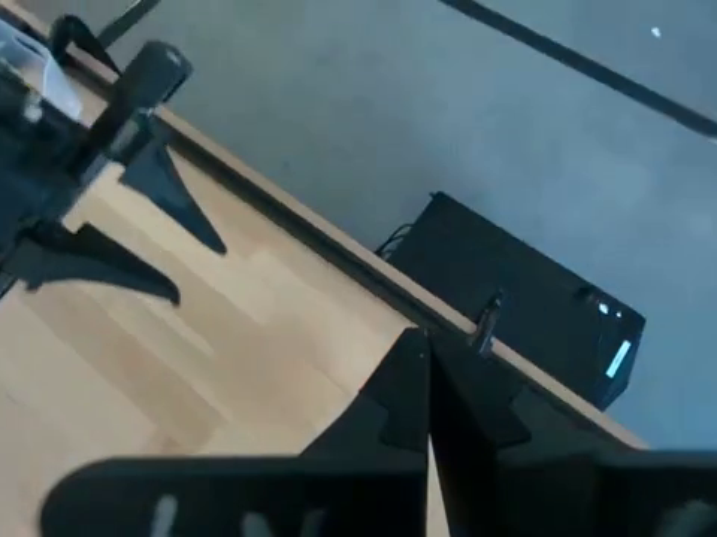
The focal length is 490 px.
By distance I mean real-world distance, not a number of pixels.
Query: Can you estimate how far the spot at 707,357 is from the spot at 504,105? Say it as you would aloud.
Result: ninety-two centimetres
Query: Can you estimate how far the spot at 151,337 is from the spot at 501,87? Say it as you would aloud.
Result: one hundred forty centimetres
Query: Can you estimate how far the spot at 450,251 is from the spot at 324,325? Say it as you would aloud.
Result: forty-five centimetres
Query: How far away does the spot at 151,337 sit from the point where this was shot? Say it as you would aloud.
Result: fifty-three centimetres
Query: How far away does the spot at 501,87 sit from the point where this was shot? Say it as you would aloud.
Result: one hundred fifty-six centimetres
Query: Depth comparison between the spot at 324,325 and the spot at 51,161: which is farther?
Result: the spot at 324,325
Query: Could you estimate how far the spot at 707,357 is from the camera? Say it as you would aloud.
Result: one hundred twenty-four centimetres
